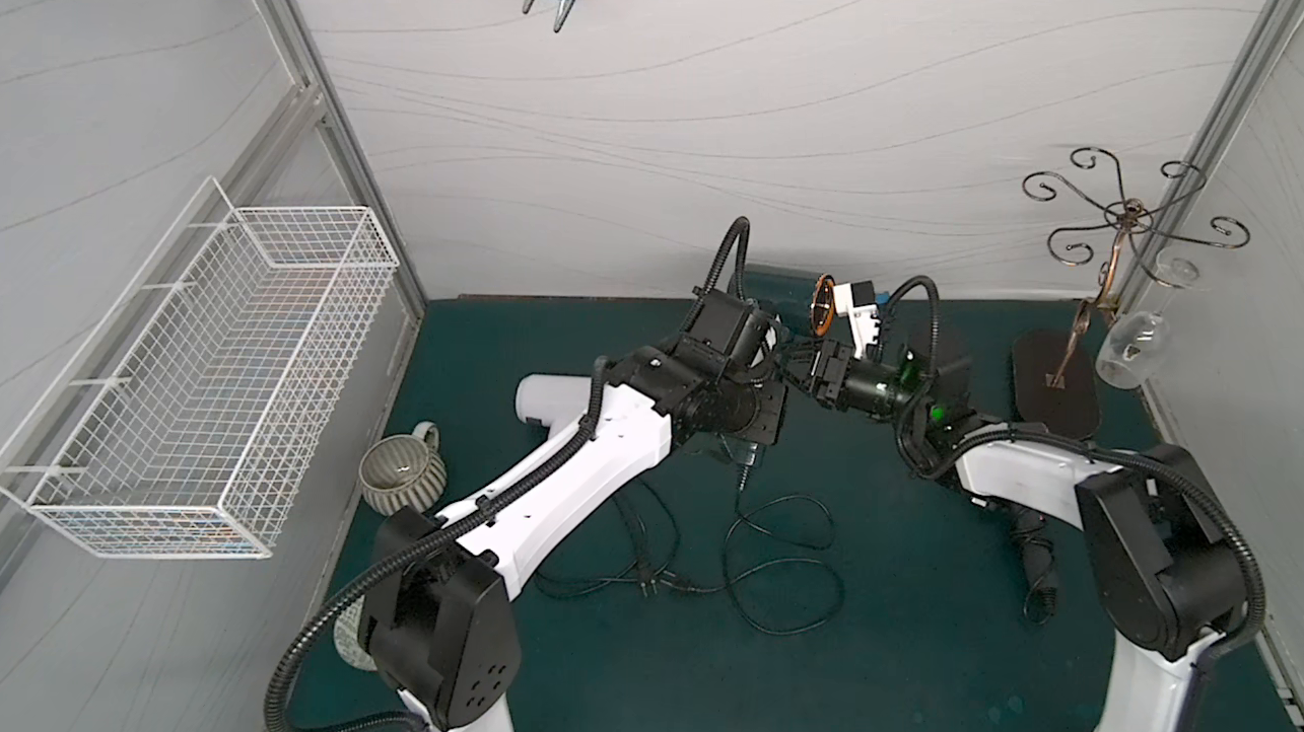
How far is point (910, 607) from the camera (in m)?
0.908
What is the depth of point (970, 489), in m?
0.714
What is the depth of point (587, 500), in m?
0.535
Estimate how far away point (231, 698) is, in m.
0.808
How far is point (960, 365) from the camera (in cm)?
72.1
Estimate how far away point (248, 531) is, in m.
0.574
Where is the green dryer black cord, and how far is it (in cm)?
(727, 558), 94.6 cm
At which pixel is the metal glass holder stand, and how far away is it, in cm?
(1136, 228), 88.5 cm
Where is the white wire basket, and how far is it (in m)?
(201, 415), 0.701 m
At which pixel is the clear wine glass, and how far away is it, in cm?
(1131, 344), 88.0 cm
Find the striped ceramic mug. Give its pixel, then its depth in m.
(399, 474), 1.019 m
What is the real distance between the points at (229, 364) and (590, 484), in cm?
46.0
